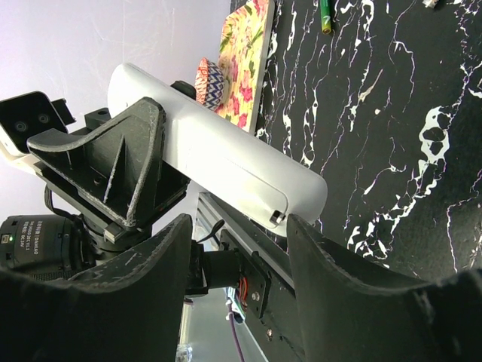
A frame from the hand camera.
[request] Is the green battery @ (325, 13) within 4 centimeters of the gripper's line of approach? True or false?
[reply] false
